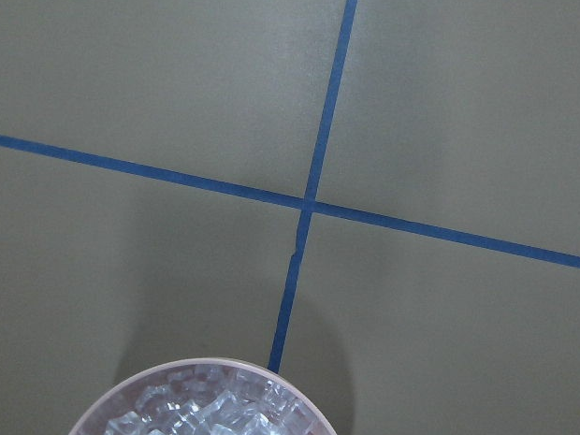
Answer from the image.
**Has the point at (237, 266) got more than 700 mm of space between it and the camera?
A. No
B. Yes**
A.

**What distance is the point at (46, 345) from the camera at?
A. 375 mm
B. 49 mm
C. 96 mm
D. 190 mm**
A.

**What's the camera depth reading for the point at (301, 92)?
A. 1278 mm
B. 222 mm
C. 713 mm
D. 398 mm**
D.

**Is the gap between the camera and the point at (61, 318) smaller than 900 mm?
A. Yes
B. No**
A.

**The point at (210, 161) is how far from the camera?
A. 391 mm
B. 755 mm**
A.

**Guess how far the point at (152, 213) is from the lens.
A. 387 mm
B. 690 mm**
A.

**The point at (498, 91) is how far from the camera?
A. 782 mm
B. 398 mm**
B.

